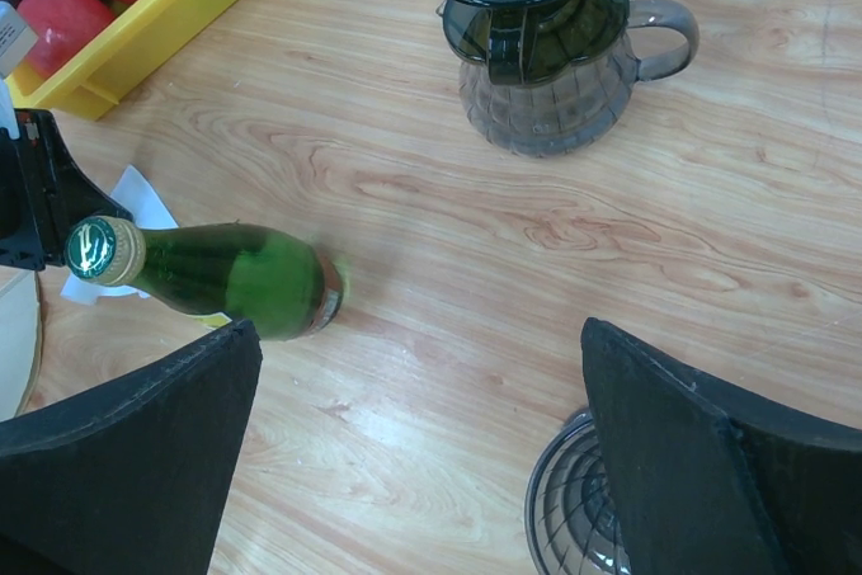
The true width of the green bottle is 46mm.
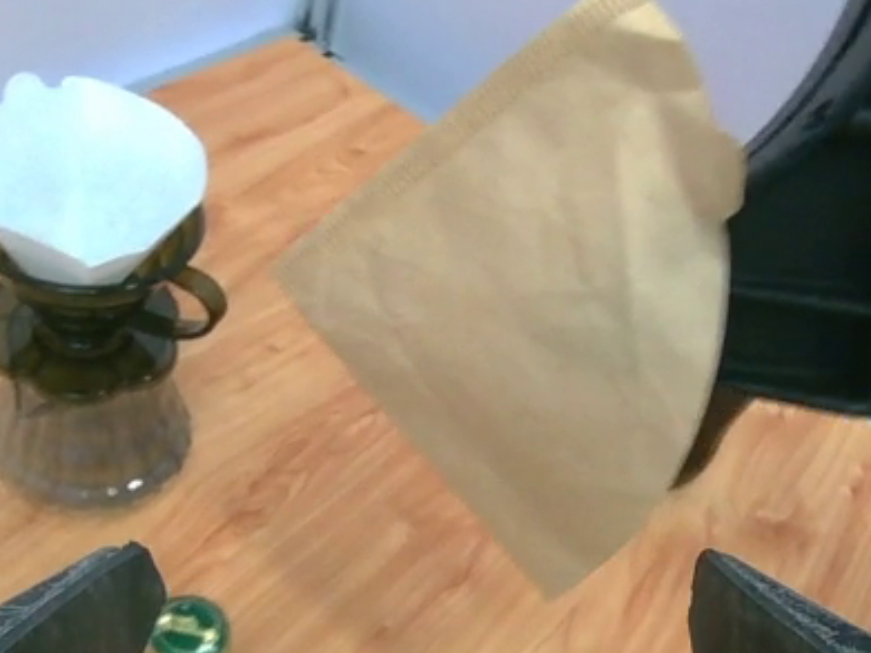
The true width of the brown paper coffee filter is 104mm.
